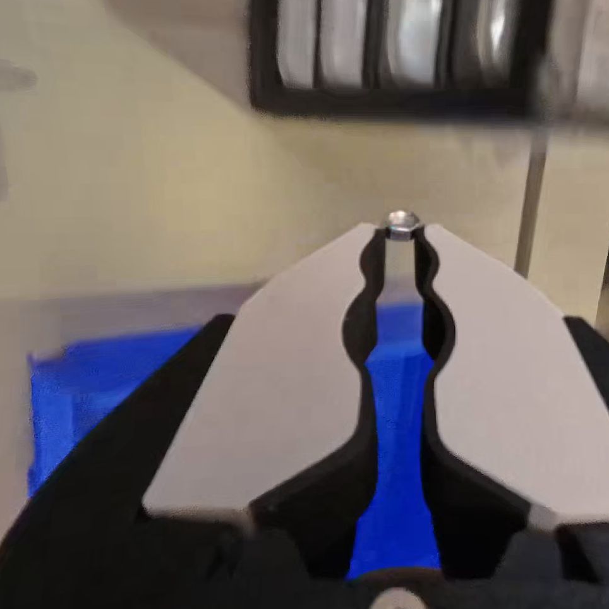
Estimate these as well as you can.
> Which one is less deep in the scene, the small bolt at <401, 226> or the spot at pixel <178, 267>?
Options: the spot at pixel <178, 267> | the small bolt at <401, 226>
the small bolt at <401, 226>
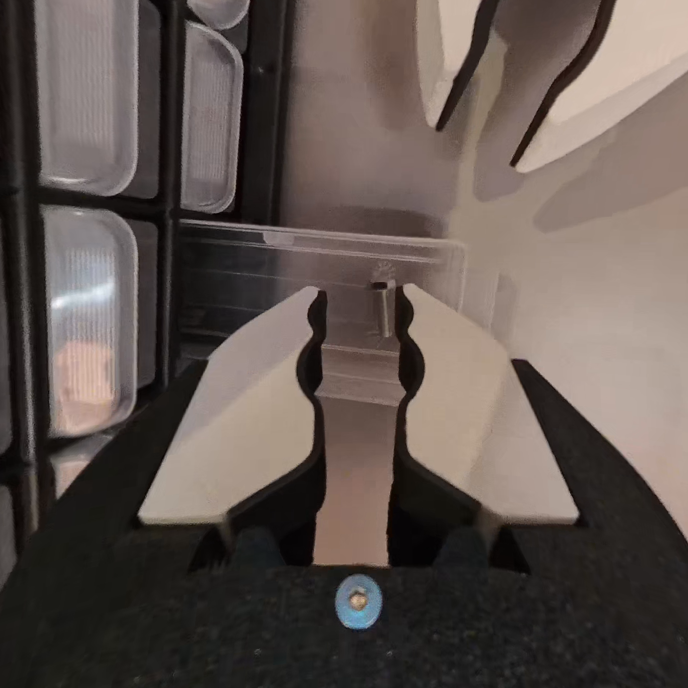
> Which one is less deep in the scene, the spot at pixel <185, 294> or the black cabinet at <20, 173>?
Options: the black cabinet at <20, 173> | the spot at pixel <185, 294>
the black cabinet at <20, 173>
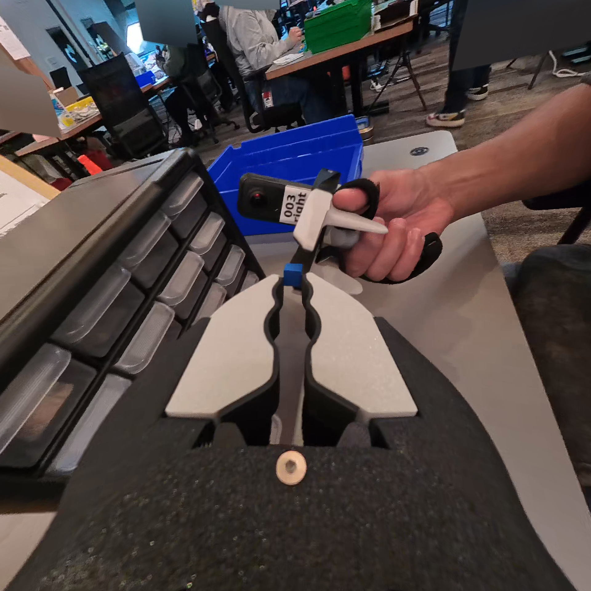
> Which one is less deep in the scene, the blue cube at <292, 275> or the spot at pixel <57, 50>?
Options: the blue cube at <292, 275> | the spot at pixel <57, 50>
the blue cube at <292, 275>
